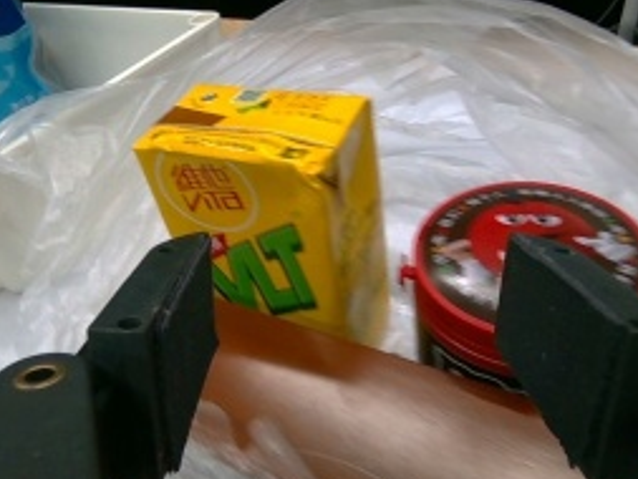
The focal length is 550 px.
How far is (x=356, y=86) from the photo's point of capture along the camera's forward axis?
254 millimetres

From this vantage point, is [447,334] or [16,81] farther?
[16,81]

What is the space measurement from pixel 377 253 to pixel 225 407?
7.7cm

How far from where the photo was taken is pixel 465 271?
0.149 meters

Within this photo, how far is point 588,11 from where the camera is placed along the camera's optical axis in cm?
176.6

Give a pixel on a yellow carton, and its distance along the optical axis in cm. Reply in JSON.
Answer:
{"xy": [273, 202], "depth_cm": 15.5}

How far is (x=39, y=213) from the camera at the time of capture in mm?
231

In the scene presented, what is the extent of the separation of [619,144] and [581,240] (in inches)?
1.72

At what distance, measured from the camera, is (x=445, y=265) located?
153 mm

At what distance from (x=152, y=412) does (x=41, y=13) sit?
0.429m

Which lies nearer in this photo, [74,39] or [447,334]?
[447,334]

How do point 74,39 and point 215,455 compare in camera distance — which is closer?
point 215,455

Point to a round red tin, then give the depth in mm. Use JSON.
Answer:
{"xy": [465, 283], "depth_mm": 146}

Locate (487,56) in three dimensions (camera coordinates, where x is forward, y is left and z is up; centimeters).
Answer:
(20.8, -6.3, 6.9)

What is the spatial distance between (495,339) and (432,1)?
0.474ft

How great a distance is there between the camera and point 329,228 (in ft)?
0.510

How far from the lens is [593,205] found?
0.162 metres

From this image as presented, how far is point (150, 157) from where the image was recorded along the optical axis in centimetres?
16.4

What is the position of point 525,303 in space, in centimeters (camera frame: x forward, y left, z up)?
(9.6, -3.6, -1.1)

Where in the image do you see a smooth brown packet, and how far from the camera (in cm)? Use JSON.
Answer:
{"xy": [407, 442], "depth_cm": 13.5}
